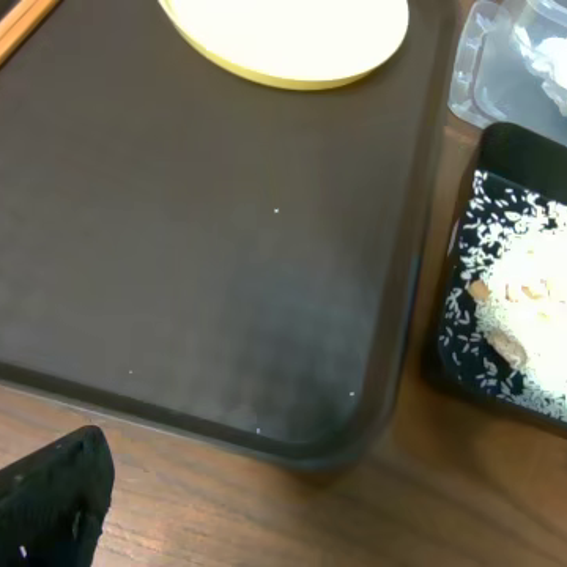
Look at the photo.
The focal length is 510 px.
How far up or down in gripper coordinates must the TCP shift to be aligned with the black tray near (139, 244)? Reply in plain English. For the arm to point straight at the black tray near (139, 244), its up/down shift in the end effector's frame is 1.1 inches down.
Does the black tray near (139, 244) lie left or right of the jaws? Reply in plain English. The black tray near (139, 244) lies to the gripper's left.
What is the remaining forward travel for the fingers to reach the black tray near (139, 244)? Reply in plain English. The gripper's remaining advance to be level with the black tray near (139, 244) is 7.4 inches.
